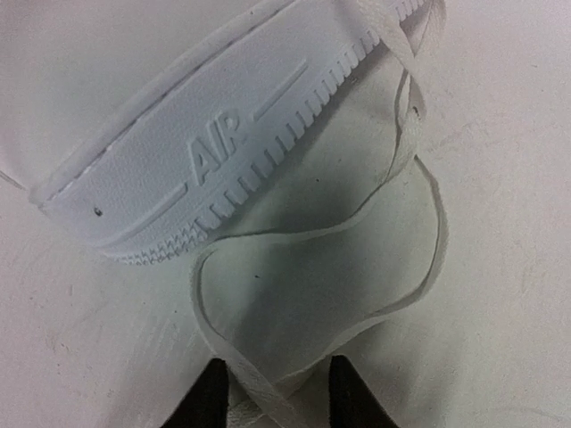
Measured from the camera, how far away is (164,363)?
3.85 inches

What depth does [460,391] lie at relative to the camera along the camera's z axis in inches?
3.45

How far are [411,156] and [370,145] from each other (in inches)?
0.72

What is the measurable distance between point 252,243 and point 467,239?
0.085 m

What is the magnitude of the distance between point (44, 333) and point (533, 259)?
0.217 m

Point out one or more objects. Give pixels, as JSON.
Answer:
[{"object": "long white lace", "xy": [255, 385]}]

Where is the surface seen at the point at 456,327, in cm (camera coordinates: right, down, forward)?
(6.6, 4.2, 9.6)

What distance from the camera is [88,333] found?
0.334 feet

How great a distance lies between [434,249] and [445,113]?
0.221ft

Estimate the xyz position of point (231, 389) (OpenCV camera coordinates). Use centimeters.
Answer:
(-1.6, 6.1, 9.4)

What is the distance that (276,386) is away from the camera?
9.3 centimetres

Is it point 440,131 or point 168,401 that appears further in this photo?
point 440,131

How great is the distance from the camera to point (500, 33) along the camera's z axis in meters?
0.149

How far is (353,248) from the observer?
0.356 feet

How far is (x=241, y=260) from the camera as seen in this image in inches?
4.30

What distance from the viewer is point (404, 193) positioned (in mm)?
114

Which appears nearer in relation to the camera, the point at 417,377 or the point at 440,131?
the point at 417,377
